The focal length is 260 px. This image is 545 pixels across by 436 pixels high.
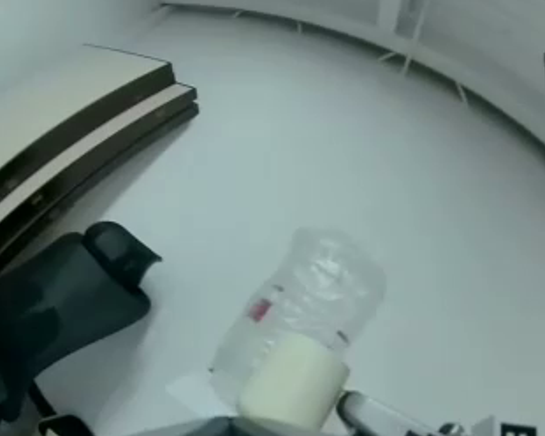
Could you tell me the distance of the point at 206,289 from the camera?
977 millimetres

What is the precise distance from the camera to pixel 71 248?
31.63 inches

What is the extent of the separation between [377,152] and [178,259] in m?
1.021

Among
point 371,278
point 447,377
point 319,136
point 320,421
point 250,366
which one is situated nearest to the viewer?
point 320,421

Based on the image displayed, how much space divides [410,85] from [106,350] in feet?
6.879

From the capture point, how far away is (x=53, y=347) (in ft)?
1.639

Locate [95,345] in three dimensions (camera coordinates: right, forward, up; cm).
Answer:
(-74.0, 86.1, -51.2)

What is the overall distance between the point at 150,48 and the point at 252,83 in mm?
951

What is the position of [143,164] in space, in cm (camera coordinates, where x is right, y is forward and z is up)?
(-63.8, 127.0, 29.9)

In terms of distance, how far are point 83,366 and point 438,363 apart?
4.749ft

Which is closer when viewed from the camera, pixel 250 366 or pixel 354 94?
pixel 250 366

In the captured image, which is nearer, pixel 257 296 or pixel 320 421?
pixel 320 421

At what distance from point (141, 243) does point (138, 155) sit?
607 mm

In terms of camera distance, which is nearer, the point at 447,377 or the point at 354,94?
the point at 447,377

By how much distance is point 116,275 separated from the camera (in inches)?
31.04

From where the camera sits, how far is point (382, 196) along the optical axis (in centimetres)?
116.1

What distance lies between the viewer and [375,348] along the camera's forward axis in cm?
86.9

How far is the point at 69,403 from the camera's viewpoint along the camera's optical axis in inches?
28.86

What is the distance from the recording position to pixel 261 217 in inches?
43.98

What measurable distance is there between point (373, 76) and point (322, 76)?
29.8 centimetres

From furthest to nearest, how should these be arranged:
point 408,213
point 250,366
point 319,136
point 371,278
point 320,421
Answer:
point 319,136 → point 408,213 → point 371,278 → point 250,366 → point 320,421

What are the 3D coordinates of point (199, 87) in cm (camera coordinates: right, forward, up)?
(-39.3, 151.0, 78.2)

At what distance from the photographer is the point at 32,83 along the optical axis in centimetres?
109.1
